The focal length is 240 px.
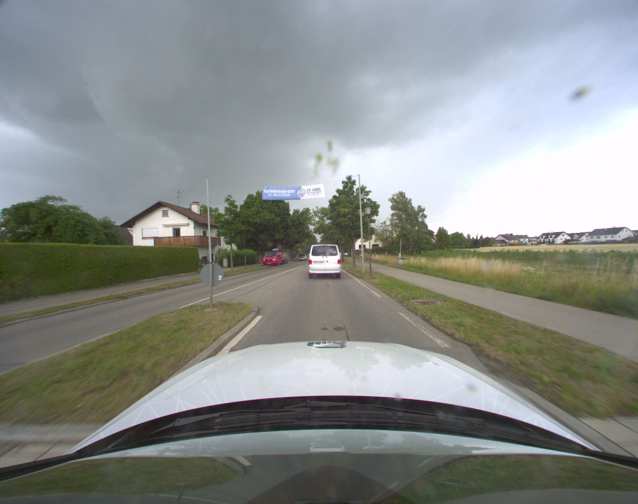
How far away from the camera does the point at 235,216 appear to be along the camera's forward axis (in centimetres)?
2195

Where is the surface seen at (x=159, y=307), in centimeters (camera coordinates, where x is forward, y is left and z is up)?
(722, 496, -170)

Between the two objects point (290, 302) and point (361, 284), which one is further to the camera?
point (361, 284)

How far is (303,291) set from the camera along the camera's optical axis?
30.5ft

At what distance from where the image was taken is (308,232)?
1858 inches

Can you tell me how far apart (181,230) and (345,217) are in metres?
22.3

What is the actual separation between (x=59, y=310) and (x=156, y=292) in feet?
12.2

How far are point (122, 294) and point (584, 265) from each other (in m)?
31.3

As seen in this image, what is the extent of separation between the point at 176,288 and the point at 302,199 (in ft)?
30.8

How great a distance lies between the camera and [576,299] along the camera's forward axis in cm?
686

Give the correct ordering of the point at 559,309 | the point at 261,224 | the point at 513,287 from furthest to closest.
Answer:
the point at 261,224, the point at 513,287, the point at 559,309

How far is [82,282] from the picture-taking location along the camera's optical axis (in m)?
10.9

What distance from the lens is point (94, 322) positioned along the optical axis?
5.79m

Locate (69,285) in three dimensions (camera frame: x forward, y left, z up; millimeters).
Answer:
(10361, 11015, -1497)

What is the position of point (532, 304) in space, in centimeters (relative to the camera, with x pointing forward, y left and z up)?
(660, -577, -147)

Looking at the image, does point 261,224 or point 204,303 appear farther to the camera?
point 261,224

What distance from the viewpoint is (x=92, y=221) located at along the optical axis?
16435 mm

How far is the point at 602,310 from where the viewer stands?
6049 millimetres

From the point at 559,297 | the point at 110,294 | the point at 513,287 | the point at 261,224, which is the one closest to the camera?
the point at 559,297

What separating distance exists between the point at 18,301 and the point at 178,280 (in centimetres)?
668

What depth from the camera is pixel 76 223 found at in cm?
1552

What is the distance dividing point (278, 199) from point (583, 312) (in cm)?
1546

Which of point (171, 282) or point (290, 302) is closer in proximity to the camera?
point (290, 302)
